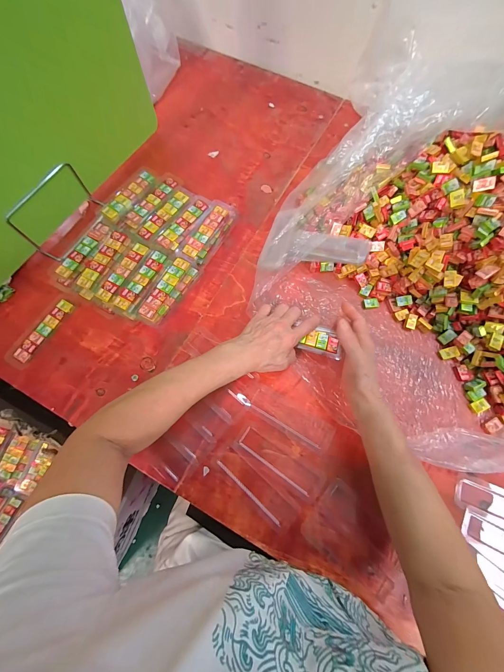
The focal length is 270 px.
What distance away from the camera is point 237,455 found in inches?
15.65

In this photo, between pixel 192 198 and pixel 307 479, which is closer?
pixel 307 479

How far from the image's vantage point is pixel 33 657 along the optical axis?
145 millimetres

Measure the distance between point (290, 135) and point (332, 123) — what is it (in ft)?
0.368

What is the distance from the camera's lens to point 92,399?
1.425 feet

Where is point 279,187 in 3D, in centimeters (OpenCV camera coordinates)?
(5.8, -31.8, 57.0)

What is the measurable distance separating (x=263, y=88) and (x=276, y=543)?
958 mm

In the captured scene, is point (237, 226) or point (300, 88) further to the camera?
point (300, 88)

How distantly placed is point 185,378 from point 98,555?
0.182 meters

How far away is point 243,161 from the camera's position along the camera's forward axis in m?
0.597

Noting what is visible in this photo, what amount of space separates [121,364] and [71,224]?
32.9cm

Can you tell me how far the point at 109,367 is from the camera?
44.4cm

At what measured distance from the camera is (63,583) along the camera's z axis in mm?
183

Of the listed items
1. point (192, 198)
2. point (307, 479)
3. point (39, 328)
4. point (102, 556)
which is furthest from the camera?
point (192, 198)

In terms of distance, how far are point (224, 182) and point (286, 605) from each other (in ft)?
2.194

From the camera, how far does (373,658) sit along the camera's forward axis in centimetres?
21.4

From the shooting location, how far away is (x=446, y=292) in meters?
0.434

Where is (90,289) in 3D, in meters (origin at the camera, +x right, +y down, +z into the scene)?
(-0.278, -0.081, 0.460)

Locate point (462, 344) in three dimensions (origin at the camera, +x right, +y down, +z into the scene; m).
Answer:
(0.338, 0.013, 0.427)

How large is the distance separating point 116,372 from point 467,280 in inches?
23.17

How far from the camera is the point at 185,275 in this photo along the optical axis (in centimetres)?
47.2

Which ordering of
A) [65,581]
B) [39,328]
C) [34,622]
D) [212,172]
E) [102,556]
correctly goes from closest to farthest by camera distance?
1. [34,622]
2. [65,581]
3. [102,556]
4. [39,328]
5. [212,172]

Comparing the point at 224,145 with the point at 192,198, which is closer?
the point at 192,198
